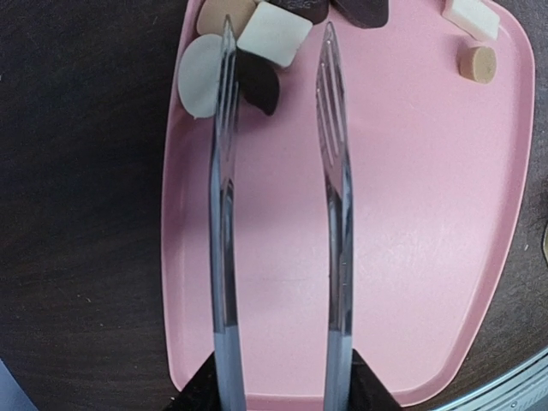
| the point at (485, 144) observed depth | 151 mm |
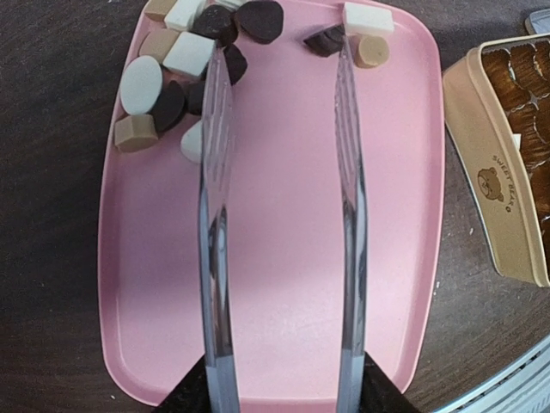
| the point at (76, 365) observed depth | 166 mm |
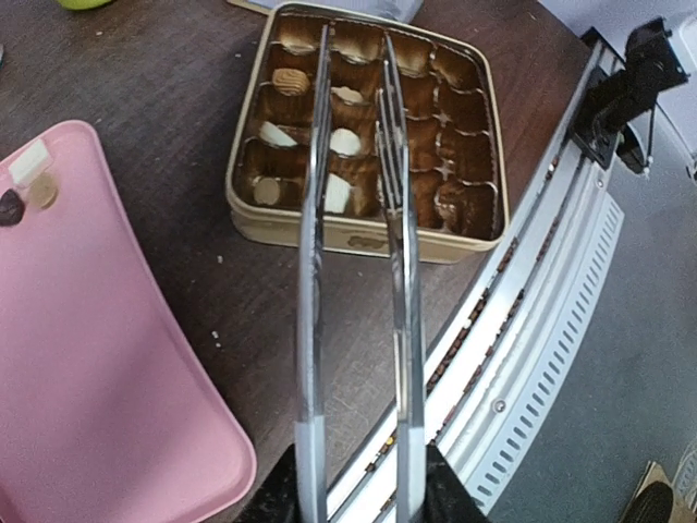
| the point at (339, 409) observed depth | 237 mm |
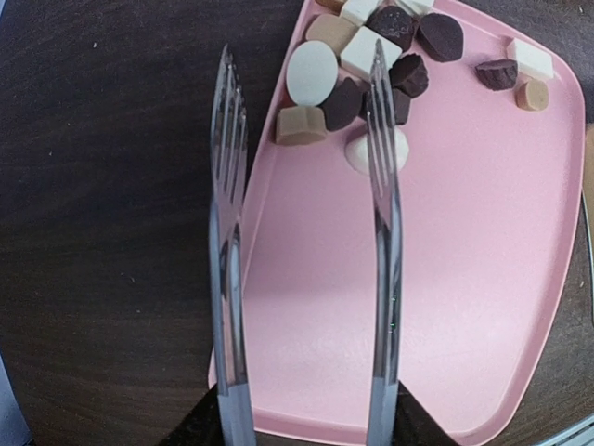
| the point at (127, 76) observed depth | 170 mm |
